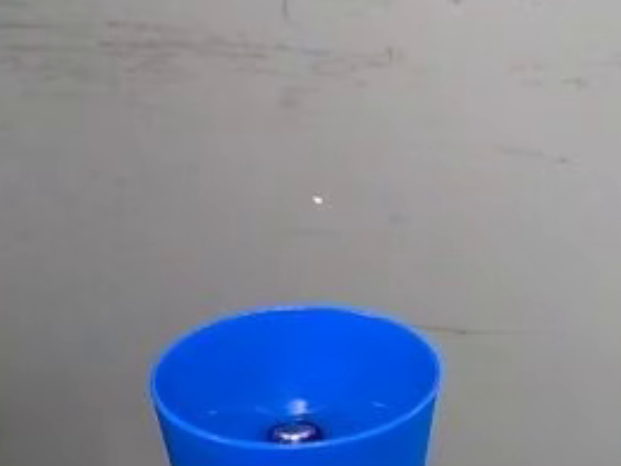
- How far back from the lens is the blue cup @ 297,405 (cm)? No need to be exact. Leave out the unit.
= 23
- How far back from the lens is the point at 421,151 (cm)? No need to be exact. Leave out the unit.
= 63
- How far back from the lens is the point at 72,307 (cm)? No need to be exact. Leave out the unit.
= 79
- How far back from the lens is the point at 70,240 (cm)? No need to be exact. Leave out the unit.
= 76
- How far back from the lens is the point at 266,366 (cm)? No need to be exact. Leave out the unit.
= 23
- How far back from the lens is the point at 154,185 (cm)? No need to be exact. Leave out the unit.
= 71
